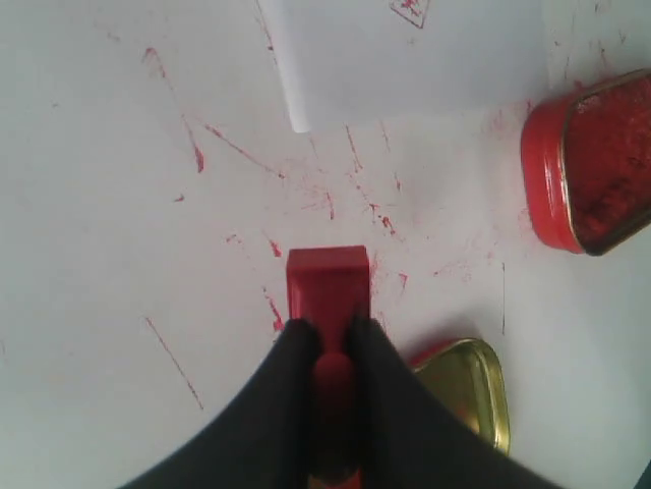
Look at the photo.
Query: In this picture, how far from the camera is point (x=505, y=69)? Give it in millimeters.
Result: about 240 mm
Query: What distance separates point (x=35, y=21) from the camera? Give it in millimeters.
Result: about 139 mm
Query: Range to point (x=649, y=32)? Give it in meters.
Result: about 0.308 m
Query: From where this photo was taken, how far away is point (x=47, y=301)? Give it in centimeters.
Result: about 14.4 cm
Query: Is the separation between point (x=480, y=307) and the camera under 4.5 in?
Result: no
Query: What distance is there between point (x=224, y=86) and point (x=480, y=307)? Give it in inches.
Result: about 6.2 in
